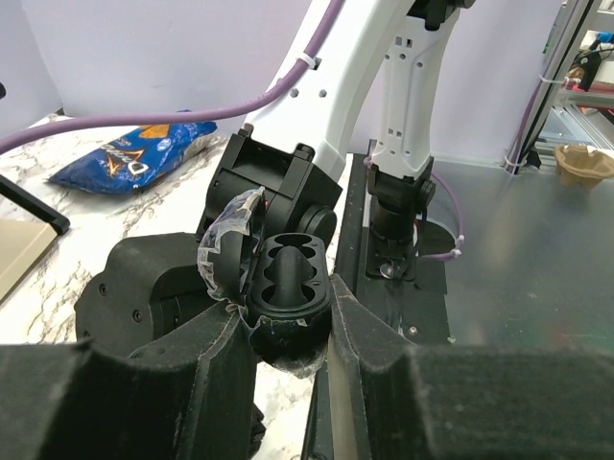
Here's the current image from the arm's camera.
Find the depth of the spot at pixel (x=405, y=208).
20.3 inches.
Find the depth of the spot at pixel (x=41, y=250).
20.3 inches.
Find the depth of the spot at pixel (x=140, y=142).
28.1 inches.
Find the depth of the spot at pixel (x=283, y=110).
9.4 inches.
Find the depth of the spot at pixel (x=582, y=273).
22.0 inches.
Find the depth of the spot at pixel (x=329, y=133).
9.1 inches.
